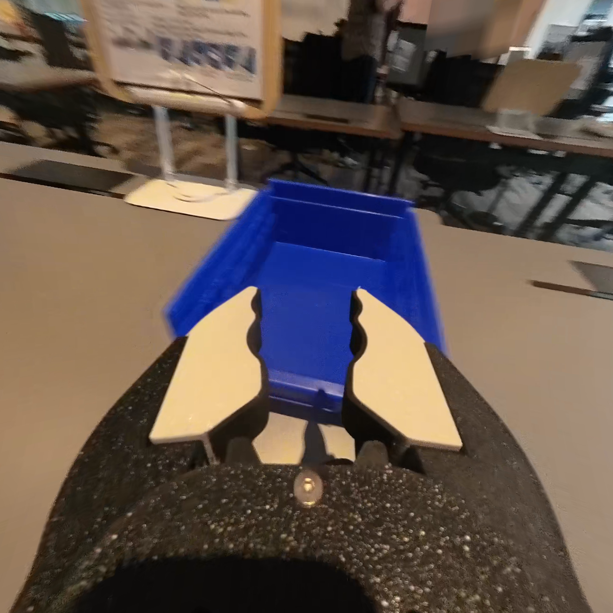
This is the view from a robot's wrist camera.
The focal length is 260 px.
From the camera's viewpoint, is point <6, 600> closer in than point <498, 343>? True or false?
Answer: true
From the camera, how far is point <464, 99>? In centimetres, please. Roughly is fine. Don't use digits.
Answer: one hundred eighty centimetres
How far would I have to move to get from point <6, 600> to point <498, 343> in a straight line? In centimetres, please. Roughly is fine. Don't use digits.
Answer: fifty centimetres
Need the farther of point <92, 398> and point <427, 157> from the camera.
Answer: point <427, 157>
Give me the depth of point <287, 166>. In centimetres, please. Roughly is fine. Don't use digits.
Answer: two hundred forty-six centimetres
